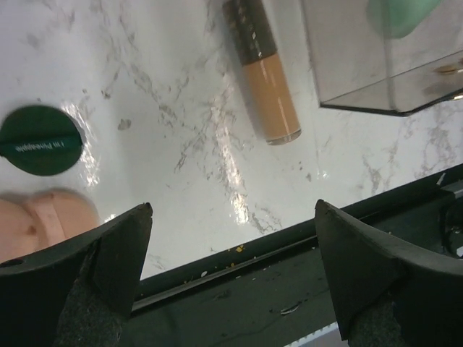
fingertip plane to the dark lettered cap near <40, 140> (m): 0.064
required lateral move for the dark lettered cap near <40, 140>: left
